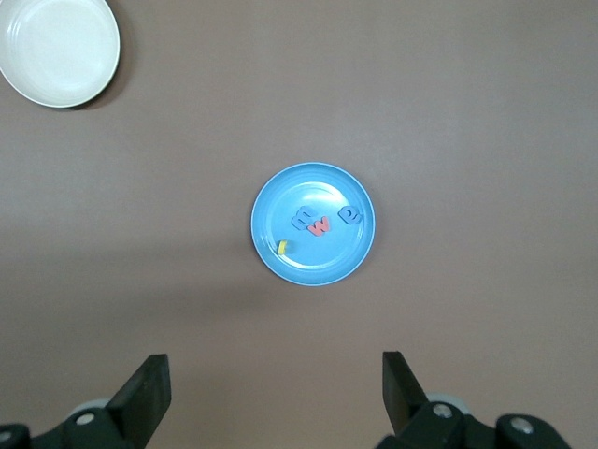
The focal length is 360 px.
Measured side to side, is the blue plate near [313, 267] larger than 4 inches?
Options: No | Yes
Yes
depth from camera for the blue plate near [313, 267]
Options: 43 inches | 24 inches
24 inches
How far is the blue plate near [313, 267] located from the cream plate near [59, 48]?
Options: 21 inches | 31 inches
21 inches
